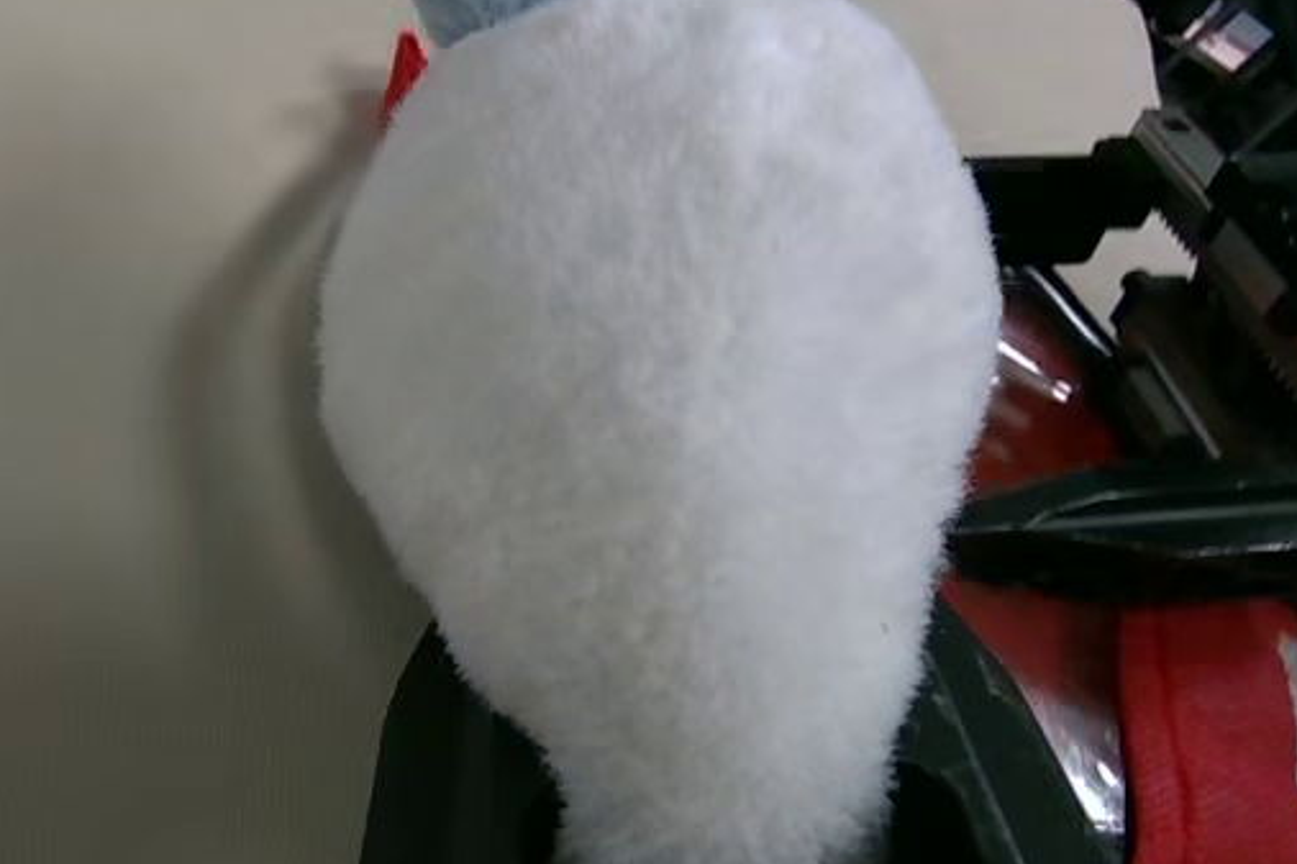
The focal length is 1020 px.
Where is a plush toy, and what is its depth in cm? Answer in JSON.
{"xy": [665, 429], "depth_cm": 5.7}
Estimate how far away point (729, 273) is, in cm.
5.9
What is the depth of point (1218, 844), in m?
0.14
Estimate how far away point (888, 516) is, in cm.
6.2
